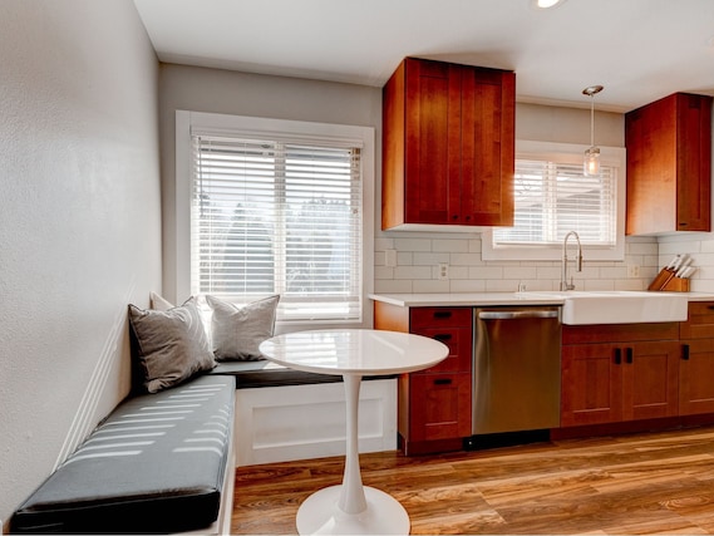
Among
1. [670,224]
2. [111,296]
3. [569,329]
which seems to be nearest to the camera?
[111,296]

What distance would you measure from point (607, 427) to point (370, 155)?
8.16 ft

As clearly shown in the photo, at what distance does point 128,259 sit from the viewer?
71.4 inches

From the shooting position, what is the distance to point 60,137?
3.89 ft

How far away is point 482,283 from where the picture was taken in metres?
3.12

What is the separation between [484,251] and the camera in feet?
10.2

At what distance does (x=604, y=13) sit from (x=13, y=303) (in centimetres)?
282

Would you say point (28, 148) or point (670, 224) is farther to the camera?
point (670, 224)

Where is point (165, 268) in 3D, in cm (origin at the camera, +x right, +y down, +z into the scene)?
(-126, 0, 251)

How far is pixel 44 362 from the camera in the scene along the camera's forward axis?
106 cm

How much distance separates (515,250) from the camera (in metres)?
3.18

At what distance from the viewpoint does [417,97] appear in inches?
99.1

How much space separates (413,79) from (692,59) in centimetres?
178

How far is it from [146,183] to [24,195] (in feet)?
4.05

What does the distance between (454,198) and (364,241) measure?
2.28 feet

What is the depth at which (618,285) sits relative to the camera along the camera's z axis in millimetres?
3461

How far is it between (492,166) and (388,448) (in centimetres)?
196

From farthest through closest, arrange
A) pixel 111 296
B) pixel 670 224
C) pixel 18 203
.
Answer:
pixel 670 224, pixel 111 296, pixel 18 203

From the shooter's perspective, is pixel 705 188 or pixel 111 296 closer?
pixel 111 296

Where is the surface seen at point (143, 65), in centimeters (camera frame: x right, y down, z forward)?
(-119, -113, 213)

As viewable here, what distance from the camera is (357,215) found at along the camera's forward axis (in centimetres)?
288

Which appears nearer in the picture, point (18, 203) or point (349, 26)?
point (18, 203)

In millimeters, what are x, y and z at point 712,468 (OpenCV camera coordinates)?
(1971, 1118, 2275)
